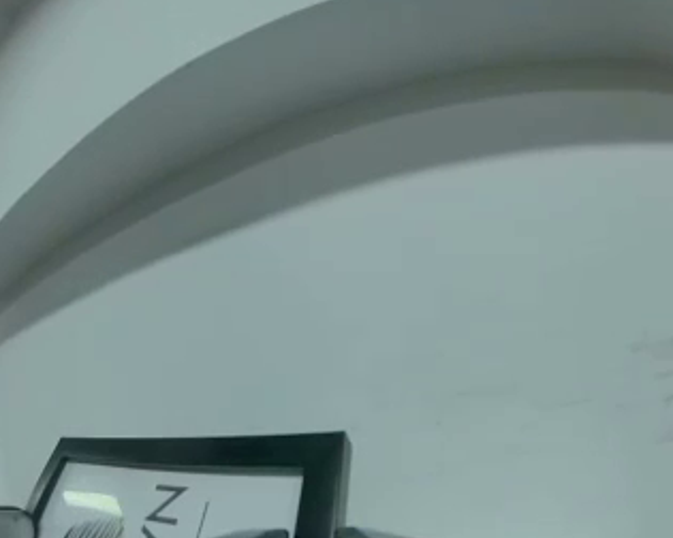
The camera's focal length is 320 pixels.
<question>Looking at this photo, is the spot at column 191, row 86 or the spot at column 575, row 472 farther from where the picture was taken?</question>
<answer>Out of the spot at column 191, row 86 and the spot at column 575, row 472, the one further from the camera is the spot at column 191, row 86.</answer>
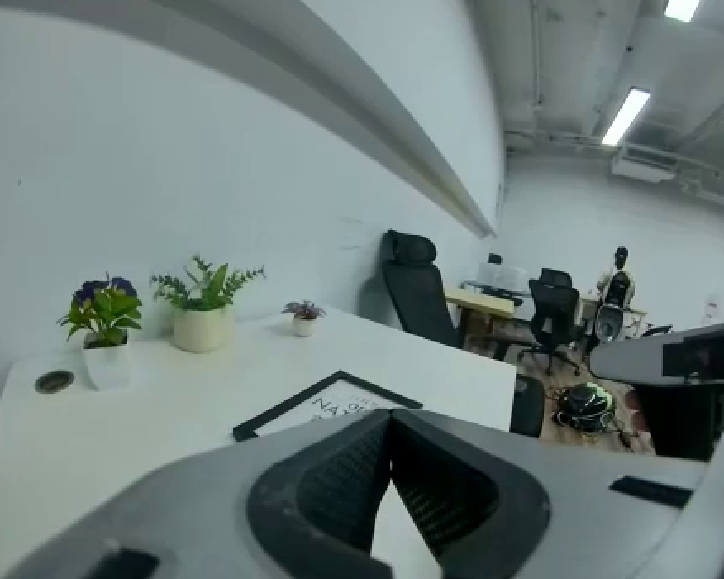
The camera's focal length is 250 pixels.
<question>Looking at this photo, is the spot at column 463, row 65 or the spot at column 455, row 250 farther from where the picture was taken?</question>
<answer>Out of the spot at column 463, row 65 and the spot at column 455, row 250, the one further from the camera is the spot at column 455, row 250.</answer>
